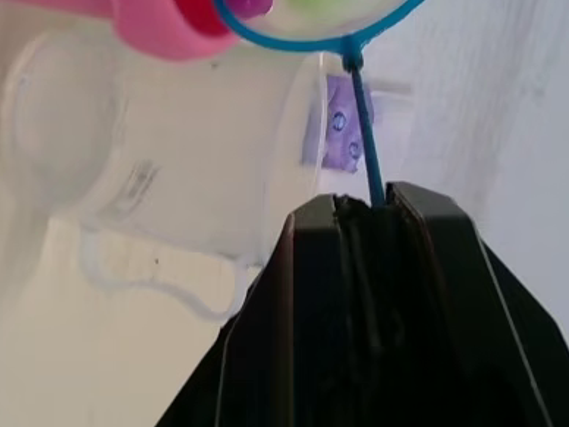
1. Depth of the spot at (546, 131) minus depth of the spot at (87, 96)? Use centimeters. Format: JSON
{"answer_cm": 40.3}
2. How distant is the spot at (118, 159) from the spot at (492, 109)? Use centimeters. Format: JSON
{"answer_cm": 51.7}
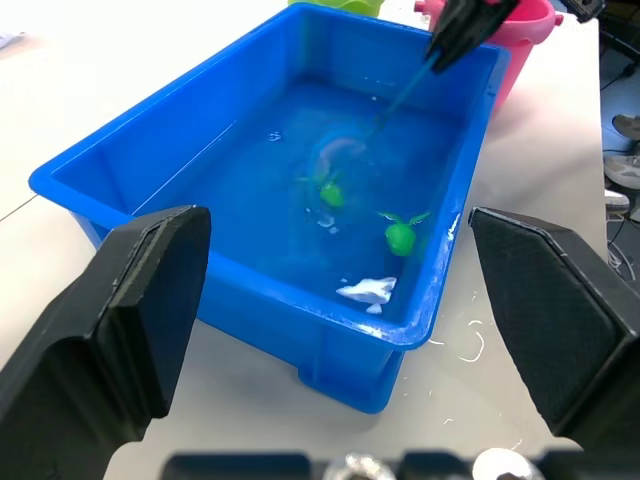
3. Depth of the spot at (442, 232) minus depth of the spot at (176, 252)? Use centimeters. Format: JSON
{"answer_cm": 10.0}
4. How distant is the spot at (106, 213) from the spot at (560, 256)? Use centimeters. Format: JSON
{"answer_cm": 16.3}
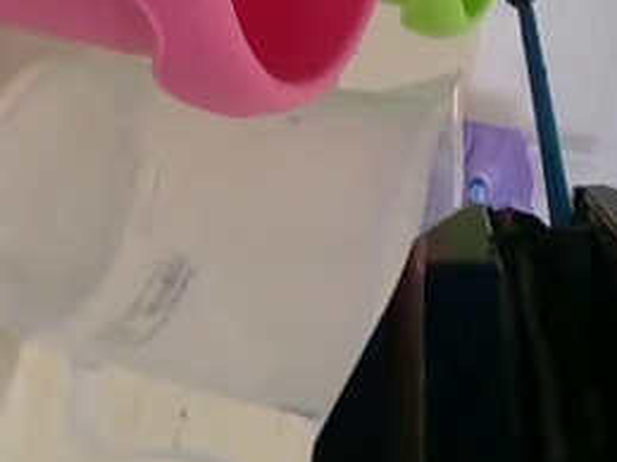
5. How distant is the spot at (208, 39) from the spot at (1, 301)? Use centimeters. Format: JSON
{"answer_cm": 10.9}
